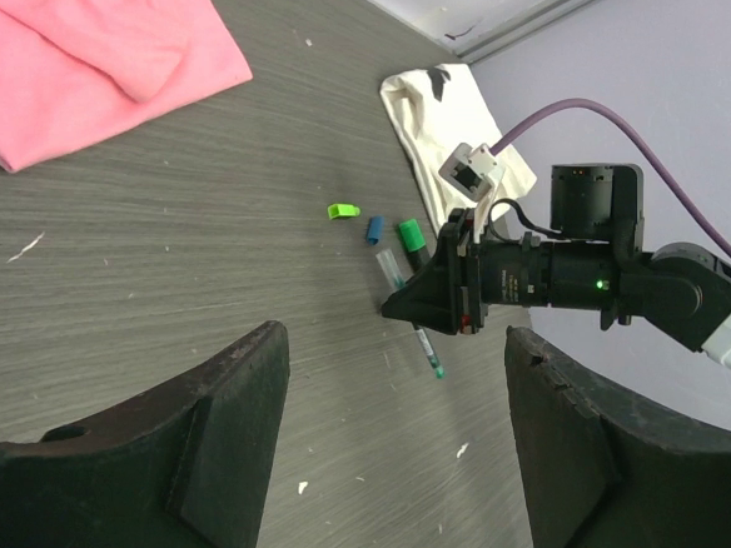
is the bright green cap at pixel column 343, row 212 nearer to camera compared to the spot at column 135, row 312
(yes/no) No.
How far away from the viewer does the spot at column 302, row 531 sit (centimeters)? 39.3 cm.
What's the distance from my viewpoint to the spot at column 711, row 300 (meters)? 0.358 m.
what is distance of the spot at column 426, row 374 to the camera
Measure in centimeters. 56.4 cm.
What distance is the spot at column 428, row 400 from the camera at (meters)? 0.557 m.
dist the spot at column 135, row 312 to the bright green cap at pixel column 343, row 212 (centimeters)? 22.1 cm.
